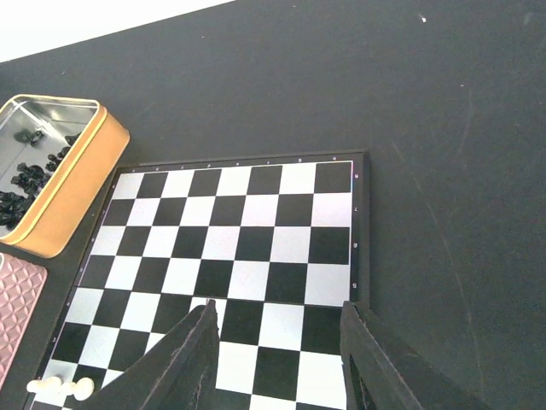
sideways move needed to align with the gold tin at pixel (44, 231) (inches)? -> 9.5 to the left
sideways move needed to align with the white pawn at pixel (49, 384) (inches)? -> 7.2 to the left
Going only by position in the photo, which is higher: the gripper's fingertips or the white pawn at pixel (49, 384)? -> the gripper's fingertips
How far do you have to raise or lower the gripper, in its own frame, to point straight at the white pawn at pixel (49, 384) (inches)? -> 6.9 down
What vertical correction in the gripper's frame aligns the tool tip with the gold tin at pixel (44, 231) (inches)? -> 4.0 down
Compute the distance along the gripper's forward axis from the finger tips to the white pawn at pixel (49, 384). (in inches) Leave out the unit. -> 4.0
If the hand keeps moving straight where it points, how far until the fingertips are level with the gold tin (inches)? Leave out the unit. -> 8.7
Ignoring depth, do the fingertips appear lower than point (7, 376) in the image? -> no
